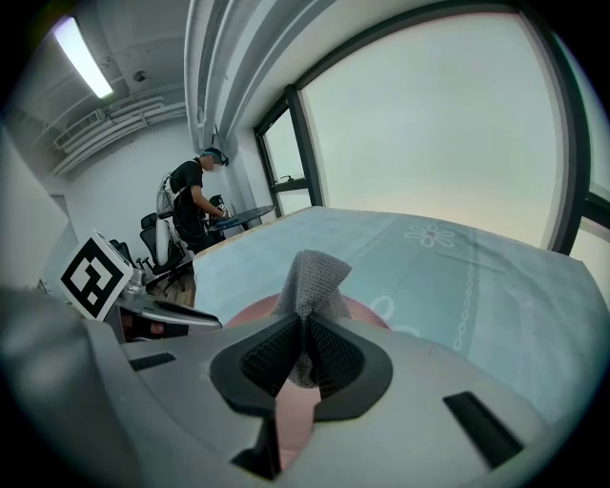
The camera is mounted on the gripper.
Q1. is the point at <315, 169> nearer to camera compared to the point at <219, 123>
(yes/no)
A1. Yes.

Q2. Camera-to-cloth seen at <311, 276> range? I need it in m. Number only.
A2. 0.110

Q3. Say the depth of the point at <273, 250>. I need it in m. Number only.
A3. 0.480

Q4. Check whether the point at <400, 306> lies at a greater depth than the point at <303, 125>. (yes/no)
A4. No.

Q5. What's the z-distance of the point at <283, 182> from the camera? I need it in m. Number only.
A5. 1.790

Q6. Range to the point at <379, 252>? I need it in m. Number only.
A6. 0.339

